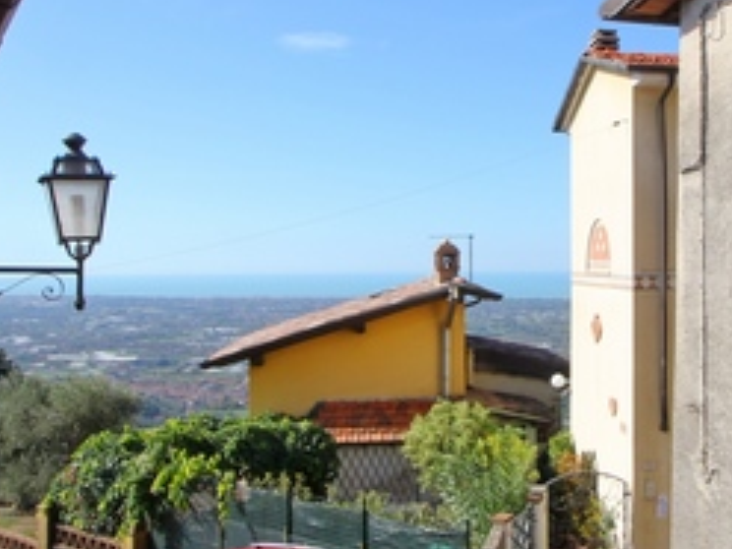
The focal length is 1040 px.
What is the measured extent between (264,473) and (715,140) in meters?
8.36

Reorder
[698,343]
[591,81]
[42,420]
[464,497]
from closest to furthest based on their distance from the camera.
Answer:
[698,343] → [464,497] → [591,81] → [42,420]

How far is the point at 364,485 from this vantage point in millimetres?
17682

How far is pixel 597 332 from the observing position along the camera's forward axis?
1417 centimetres

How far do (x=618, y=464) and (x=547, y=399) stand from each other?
33.1 ft

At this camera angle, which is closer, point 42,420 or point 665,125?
point 665,125

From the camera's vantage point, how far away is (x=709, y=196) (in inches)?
321

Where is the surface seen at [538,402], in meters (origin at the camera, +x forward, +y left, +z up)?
(22.54, -3.83, -2.82)

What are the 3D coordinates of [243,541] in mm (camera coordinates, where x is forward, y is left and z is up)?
(12868, 1442, -3246)

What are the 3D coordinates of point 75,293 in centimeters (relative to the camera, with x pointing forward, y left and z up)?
(844, 224, -15)

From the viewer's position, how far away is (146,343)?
4925 cm

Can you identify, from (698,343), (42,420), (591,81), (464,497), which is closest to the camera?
(698,343)

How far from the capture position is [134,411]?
25595 millimetres

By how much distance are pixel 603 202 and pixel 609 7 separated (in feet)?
15.8

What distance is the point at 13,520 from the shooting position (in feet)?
61.9

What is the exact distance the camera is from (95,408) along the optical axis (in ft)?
81.1

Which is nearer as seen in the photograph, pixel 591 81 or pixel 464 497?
pixel 464 497

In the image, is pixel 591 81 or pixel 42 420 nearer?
pixel 591 81

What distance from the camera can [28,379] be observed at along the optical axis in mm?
26409

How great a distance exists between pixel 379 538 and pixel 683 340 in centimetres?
443

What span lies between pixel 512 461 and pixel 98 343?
135 feet

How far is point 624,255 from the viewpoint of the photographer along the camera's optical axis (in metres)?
13.0

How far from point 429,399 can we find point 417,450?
596 cm
